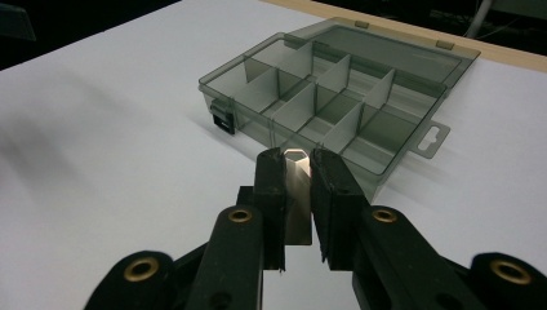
- pixel (x=505, y=243) depth value: 7.6 in
- closest to lens, pixel (x=428, y=264) or pixel (x=373, y=26): pixel (x=428, y=264)
- pixel (x=124, y=154) depth estimate: 10.7 in
- farther item, pixel (x=149, y=136) vs pixel (x=62, y=88): pixel (x=62, y=88)
- depth reading for pixel (x=524, y=44): 60.1 in
